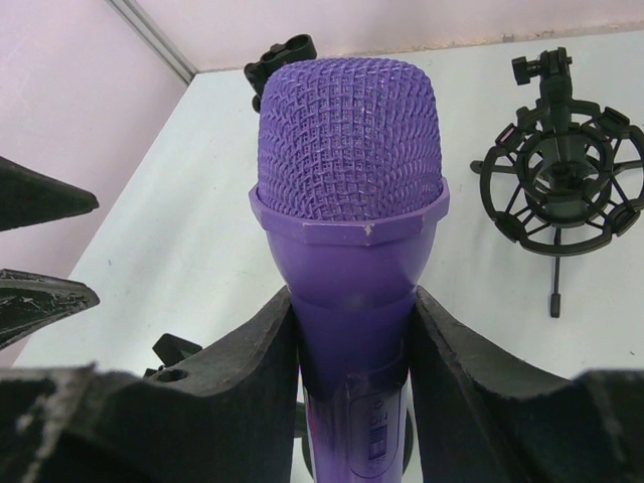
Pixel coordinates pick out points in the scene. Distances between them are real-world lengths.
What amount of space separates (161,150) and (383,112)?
0.83 meters

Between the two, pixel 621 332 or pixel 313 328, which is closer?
pixel 313 328

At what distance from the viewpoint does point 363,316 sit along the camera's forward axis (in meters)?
0.10

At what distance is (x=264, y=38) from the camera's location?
30.73 inches

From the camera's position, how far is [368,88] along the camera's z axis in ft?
0.28

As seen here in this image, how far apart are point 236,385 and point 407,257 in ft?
0.16

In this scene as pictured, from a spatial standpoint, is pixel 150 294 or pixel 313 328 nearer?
pixel 313 328

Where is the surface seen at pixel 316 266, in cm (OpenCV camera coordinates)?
(-0.1, 0.5, 9.6)

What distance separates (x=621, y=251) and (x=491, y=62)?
1.024ft

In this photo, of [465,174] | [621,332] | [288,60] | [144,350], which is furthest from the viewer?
[144,350]

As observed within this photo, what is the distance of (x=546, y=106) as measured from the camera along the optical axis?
268mm

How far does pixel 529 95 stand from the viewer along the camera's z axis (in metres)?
0.51

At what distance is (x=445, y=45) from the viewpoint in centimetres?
63.5

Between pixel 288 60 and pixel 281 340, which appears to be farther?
pixel 288 60

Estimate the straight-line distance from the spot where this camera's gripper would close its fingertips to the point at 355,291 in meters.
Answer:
0.05

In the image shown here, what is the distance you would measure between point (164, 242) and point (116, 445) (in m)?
0.70

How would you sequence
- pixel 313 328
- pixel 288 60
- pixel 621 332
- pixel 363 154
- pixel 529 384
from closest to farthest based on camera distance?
pixel 529 384
pixel 363 154
pixel 313 328
pixel 621 332
pixel 288 60

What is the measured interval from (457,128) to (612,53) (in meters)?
0.20

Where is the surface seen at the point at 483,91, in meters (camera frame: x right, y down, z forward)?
(0.208, -0.194, 0.541)

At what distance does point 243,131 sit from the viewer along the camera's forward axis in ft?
2.44

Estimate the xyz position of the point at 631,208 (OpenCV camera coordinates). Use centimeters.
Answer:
(17.2, -1.8, 22.6)

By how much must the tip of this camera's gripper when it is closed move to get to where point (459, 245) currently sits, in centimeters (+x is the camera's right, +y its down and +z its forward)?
(13.6, -1.4, 30.6)

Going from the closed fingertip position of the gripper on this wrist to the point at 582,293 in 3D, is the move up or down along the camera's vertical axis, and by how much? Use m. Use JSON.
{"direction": "down", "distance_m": 0.029}

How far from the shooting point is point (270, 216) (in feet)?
0.31

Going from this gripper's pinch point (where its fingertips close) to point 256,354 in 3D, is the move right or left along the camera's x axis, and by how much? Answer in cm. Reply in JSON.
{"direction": "left", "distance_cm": 2.5}

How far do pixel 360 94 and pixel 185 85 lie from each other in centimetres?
99.6

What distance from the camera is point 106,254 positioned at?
2.478 feet
